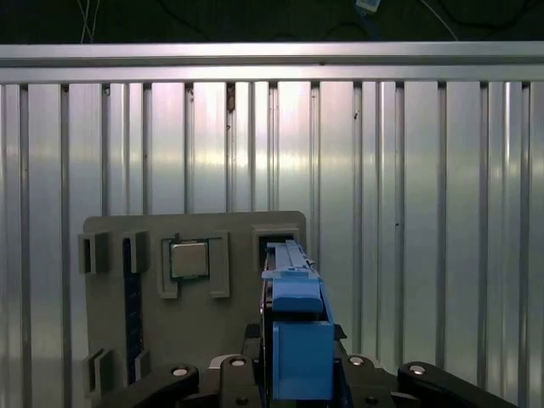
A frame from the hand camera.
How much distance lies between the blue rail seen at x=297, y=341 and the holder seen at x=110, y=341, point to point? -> Roughly 27 centimetres in a straight line.
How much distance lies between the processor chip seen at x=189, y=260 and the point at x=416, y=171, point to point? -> Roughly 23 centimetres in a straight line.
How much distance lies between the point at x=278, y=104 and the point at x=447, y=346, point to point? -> Roughly 28 centimetres in a straight line.
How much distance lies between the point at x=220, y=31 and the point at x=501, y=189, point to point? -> Roughly 107 centimetres in a straight line.
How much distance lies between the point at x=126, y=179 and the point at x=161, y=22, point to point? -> Roughly 104 centimetres in a straight line.
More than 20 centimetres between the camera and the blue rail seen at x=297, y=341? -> no
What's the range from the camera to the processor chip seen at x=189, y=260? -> The depth is 30 centimetres.
